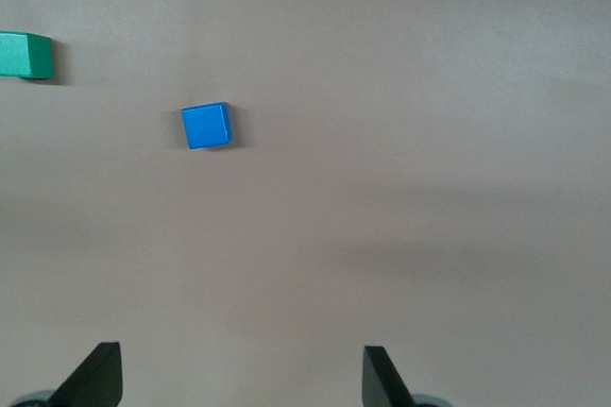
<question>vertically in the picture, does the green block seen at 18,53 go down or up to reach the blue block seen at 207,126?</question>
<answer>down</answer>
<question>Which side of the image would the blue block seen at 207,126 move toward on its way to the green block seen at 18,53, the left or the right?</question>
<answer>left</answer>
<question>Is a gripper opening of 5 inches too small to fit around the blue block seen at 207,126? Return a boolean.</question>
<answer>false</answer>
